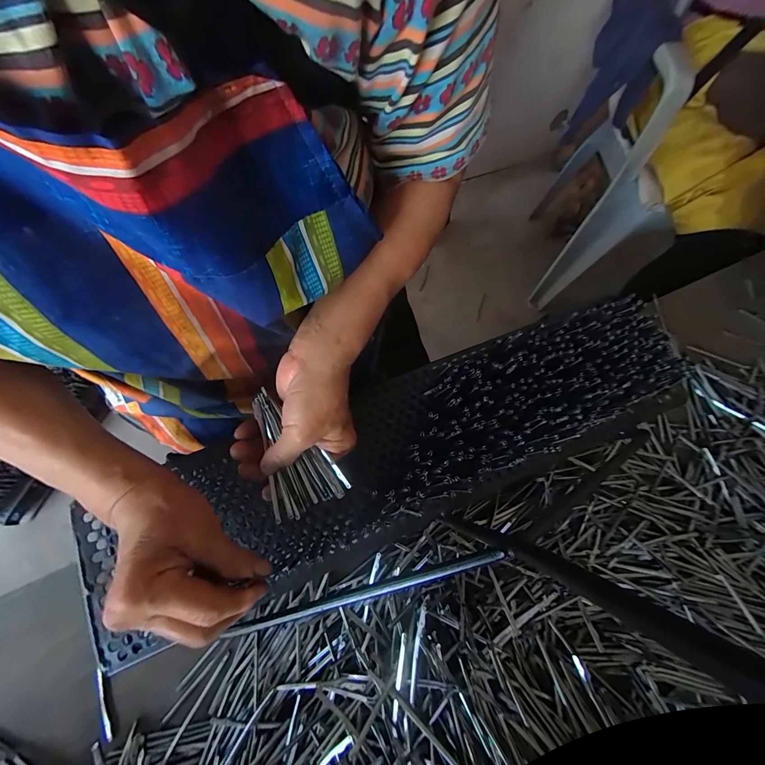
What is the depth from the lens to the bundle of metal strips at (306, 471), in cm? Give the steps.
Edges: (260, 389), (317, 504)
Physical size across the line of sight ≈ 11.2 cm
Size in pixels = √((317 - 260)² + (504 - 389)²) = 128 px
Focal length ≈ 340 px
Depth = focal length · physical size / size in pixels = 340 · 11.2 / 128 = 29.7 cm
